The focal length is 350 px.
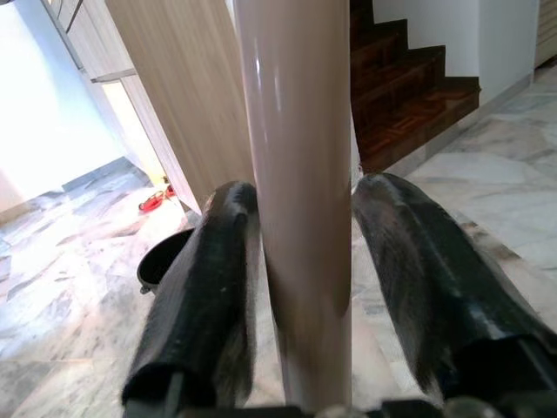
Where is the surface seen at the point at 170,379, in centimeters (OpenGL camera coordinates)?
(-2.5, -4.0, -8.1)

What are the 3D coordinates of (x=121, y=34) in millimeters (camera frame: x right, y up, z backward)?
(-552, 620, -1225)

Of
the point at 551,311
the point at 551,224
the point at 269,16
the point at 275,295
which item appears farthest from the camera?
the point at 551,224

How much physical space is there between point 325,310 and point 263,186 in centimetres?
3.4

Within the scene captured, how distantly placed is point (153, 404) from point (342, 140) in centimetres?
7.5

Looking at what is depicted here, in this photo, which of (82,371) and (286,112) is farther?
(82,371)

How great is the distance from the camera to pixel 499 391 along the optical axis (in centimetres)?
8.0

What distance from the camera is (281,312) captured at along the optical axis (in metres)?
0.090

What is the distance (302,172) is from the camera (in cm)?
7.6

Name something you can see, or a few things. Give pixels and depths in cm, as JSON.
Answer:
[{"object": "pole", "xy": [300, 217], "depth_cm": 7.9}]

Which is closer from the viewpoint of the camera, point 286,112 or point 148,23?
point 286,112

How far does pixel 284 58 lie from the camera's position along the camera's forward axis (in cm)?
6.9

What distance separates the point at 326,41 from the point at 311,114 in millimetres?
14

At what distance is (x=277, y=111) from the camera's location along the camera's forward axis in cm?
7.3

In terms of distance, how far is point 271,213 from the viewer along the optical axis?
0.265ft

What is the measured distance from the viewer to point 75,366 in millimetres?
1217

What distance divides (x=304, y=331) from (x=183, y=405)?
0.108 ft

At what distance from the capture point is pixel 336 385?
0.317 feet
